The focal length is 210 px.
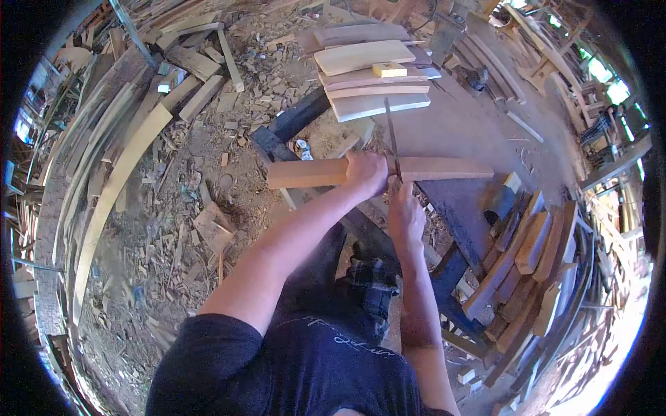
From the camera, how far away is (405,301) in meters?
0.34

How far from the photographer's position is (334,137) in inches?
47.35

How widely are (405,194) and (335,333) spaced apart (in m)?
0.27

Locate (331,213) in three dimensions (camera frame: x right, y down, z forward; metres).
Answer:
(-0.003, 0.007, 0.332)

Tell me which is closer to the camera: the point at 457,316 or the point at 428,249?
the point at 457,316

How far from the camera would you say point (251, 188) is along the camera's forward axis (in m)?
1.15

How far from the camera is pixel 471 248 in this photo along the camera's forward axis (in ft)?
1.36

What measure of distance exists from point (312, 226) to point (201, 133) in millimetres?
1414

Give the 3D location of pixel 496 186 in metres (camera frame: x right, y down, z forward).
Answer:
(0.434, -0.059, 0.445)

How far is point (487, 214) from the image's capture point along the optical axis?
425 millimetres

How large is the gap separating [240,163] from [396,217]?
1.10 meters

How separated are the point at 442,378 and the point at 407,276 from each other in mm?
208

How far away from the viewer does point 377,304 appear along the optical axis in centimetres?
50.7

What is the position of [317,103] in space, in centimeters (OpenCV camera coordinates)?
(-4.6, -30.1, 55.5)

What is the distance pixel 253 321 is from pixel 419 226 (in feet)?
1.02

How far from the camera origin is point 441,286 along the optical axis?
40.0 centimetres

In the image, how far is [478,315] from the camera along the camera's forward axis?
0.36 m

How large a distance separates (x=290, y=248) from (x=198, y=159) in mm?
1288

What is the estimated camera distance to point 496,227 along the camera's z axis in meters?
0.41
